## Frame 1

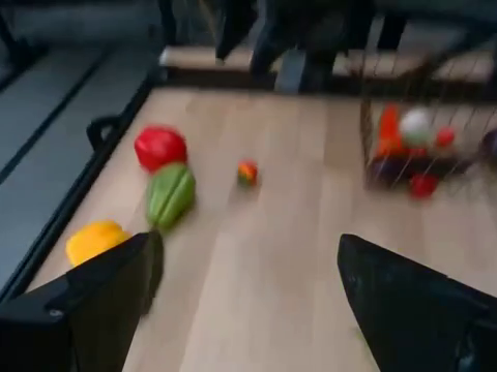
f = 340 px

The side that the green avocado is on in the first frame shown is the left.
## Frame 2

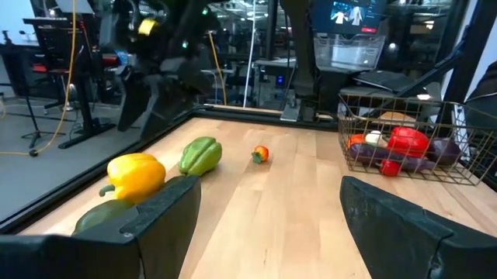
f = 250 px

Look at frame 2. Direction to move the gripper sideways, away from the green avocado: right.
